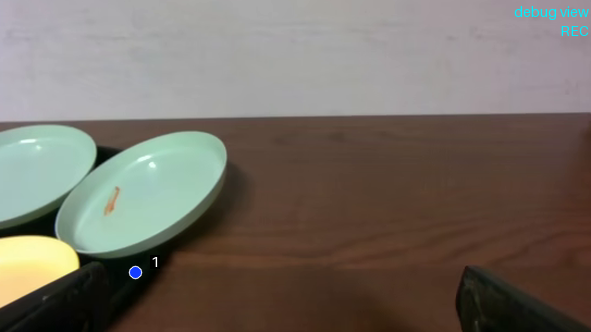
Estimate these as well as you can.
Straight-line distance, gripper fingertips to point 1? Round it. 24 cm
